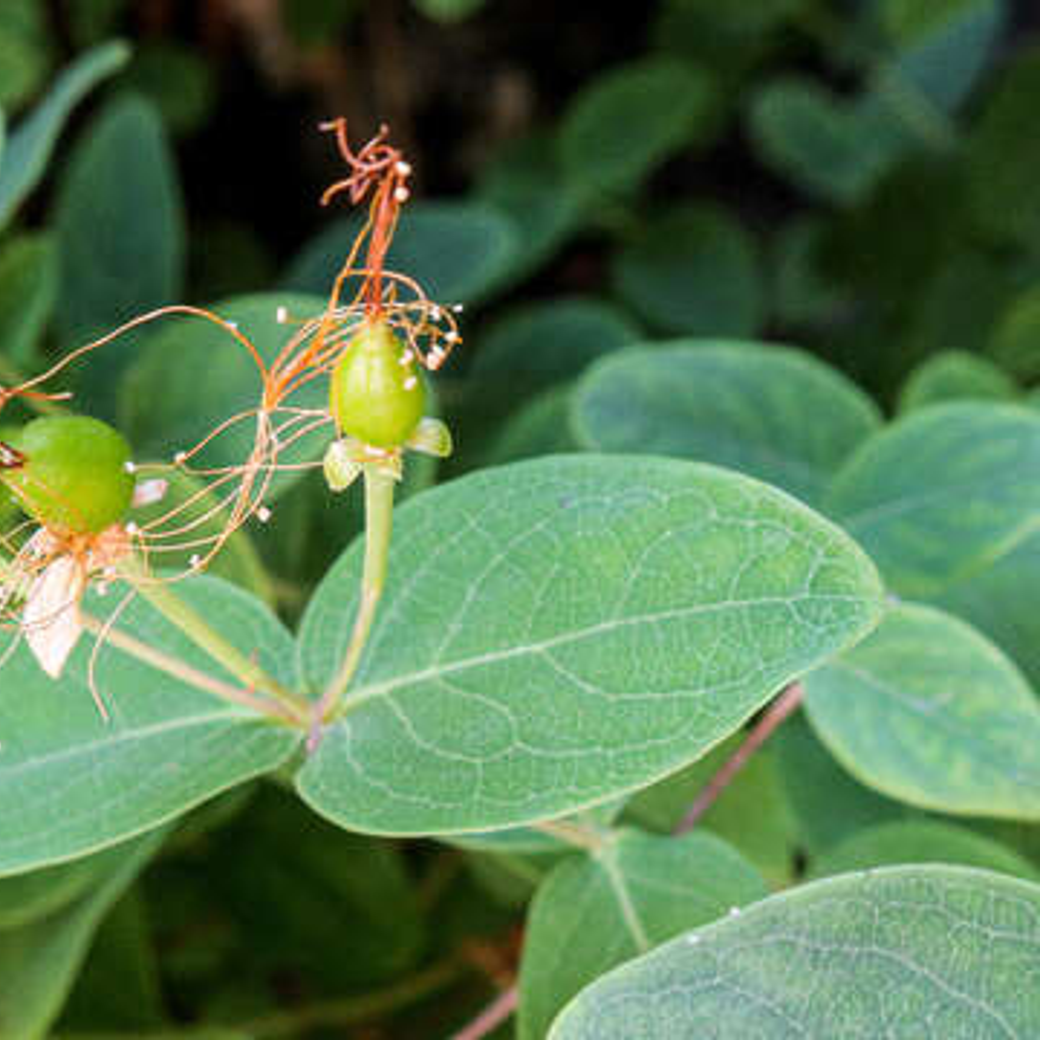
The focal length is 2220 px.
Operator: narrower than 50 mm, the green leaf at pixel <570, 637>?
a) No
b) Yes
Robot: b
Operator: Need depth of the green seed capsule at pixel <377, 388> from the camera.
a) 52 mm
b) 75 mm
c) 108 mm
d) 156 mm
Robot: d
Operator: What is the true 3D distance from the green seed capsule at pixel <377, 388> to the reddish stem at pixel <741, 755>?
a) 144 mm
b) 42 mm
c) 22 mm
d) 77 mm
Robot: d
Operator: Which object has the greater depth, the green leaf at pixel <570, 637> or the reddish stem at pixel <741, 755>?
a) the reddish stem
b) the green leaf
Robot: a
